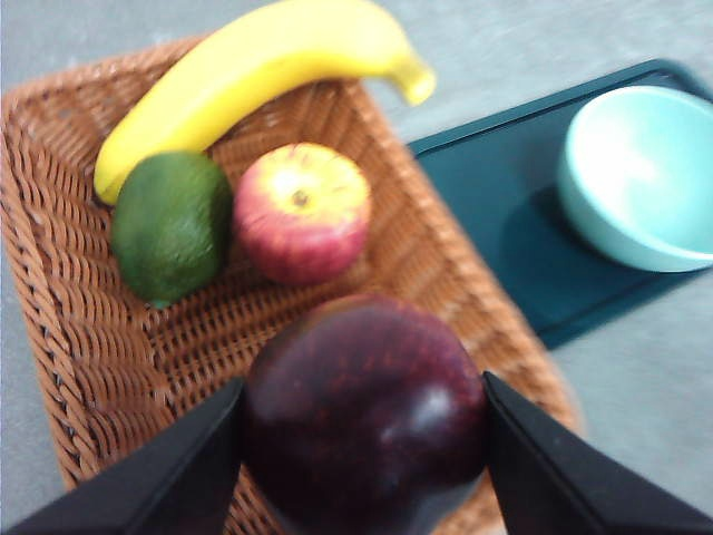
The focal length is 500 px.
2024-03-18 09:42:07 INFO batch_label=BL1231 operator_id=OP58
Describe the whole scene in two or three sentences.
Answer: A black gripper holds a dark maroon, round fruit over a brown woven basket that also contains a banana, a green fruit and a red-and-yellow apple. Beside the basket, a pale aqua bowl sits on a dark teal tray. Everything rests on a grey surface.
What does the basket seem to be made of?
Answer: Woven wicker or a wicker-like material
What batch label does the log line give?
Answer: BL1231
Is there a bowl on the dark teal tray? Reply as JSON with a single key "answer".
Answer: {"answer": "yes"}
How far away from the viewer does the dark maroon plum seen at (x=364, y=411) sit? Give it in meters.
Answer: 0.098
